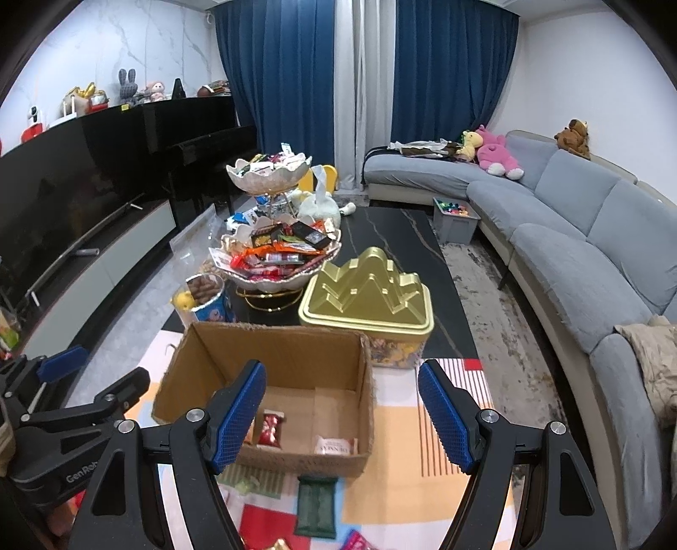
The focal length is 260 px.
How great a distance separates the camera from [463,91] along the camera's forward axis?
5.763 feet

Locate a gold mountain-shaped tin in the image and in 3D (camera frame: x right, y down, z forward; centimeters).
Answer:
(368, 296), at (3.7, 0.8, 36.9)

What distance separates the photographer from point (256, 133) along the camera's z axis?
2.166 metres

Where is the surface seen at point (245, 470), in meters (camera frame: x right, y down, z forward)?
(-0.137, 0.255, 0.288)

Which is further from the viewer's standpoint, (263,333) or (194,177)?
(194,177)

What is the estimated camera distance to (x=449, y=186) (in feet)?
5.297

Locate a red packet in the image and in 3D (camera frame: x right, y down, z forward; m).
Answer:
[270,430], at (-0.102, 0.196, 0.321)

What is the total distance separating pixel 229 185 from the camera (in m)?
1.792

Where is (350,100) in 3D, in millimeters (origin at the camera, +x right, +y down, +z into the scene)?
(75, -1758, 1937)

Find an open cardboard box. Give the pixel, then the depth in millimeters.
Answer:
[203, 368], 328 millimeters

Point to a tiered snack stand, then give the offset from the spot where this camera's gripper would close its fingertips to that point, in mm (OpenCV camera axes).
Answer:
[275, 250], offset (-131, -116, 365)

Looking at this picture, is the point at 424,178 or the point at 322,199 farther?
the point at 424,178

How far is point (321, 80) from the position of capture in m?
1.807

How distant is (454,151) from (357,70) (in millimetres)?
1169

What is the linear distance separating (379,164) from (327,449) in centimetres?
180.7

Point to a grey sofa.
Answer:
(593, 237)

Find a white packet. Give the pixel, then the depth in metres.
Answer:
[334,445], 0.300 metres

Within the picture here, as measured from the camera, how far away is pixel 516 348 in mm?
918

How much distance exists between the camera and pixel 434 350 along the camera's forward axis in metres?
0.465

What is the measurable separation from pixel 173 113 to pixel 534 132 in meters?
3.116

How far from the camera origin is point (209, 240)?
22.49 inches

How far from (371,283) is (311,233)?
10.22 inches

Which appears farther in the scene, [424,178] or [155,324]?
[424,178]
